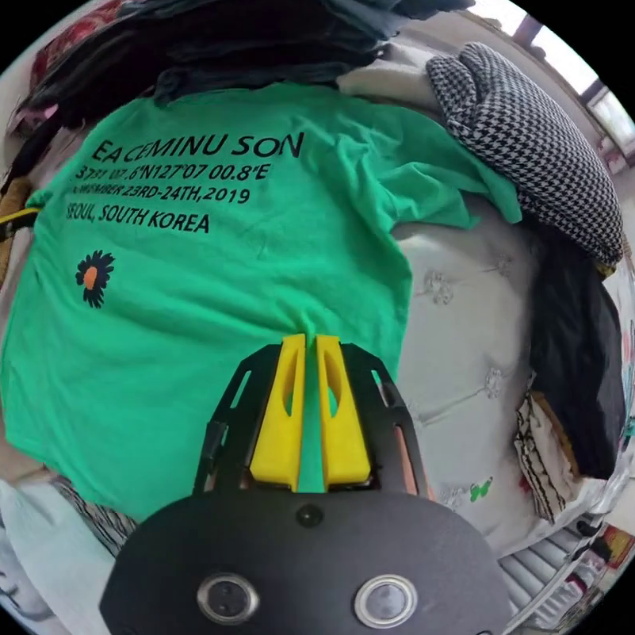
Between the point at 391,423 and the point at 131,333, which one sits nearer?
the point at 391,423

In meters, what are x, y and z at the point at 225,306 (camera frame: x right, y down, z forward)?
(-0.070, -0.010, 0.162)

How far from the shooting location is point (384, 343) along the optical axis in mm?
170

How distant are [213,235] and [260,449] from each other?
0.174m

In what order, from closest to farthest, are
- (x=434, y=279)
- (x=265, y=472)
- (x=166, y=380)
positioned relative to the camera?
(x=265, y=472) → (x=166, y=380) → (x=434, y=279)

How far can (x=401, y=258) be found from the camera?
17.6cm

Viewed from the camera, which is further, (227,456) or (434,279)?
(434,279)

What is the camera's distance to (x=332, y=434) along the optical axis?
0.066 m

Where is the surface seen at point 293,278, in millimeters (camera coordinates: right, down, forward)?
(-18, -30, 173)

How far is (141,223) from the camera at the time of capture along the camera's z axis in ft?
0.556

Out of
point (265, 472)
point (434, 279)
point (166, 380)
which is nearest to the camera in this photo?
point (265, 472)

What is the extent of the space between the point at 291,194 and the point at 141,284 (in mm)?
154

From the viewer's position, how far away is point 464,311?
0.632 ft

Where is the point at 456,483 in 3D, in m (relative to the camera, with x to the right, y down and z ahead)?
(0.146, 0.161, 0.162)

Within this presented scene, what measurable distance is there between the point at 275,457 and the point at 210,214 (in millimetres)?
197

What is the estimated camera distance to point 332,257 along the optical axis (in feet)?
0.594

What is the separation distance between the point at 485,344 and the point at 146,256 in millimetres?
337

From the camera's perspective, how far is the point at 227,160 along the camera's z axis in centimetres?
18.6

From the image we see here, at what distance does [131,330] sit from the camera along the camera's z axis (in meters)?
0.154

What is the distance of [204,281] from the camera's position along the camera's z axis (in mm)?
165

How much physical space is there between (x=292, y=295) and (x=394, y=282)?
0.273 feet

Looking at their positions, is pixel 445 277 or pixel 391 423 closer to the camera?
pixel 391 423

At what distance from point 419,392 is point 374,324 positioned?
2.84 inches
